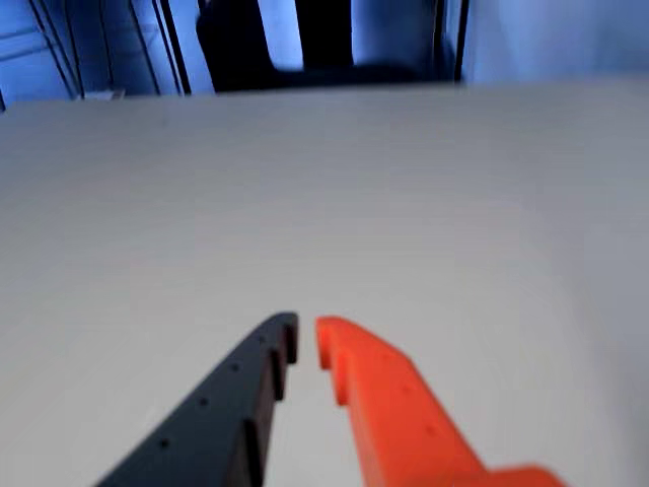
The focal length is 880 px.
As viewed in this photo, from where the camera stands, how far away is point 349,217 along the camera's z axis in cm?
50.1

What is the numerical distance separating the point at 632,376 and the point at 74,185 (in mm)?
370

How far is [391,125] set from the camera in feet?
2.013

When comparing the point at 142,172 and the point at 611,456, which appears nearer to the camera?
the point at 611,456

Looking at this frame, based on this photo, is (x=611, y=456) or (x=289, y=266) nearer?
(x=611, y=456)

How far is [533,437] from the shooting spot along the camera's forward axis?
1.100 ft

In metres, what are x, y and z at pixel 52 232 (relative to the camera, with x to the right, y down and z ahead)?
(-0.160, 0.002, 0.518)

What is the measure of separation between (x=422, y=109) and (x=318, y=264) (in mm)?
216

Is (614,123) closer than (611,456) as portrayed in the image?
No

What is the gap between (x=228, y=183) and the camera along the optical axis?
55.7cm

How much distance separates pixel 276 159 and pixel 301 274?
0.483 feet

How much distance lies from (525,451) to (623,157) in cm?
26.9

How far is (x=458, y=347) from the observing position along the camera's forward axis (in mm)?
388

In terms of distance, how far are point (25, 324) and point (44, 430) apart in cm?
8.6

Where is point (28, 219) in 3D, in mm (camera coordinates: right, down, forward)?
(-180, -6, 537)

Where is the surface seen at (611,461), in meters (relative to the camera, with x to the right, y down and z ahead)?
(0.103, 0.084, 0.317)

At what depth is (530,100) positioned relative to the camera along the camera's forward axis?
2.077 feet

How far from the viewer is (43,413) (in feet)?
1.238

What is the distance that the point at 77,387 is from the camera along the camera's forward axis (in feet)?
1.289

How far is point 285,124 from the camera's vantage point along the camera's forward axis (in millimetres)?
633

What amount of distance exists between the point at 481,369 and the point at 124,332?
172 mm
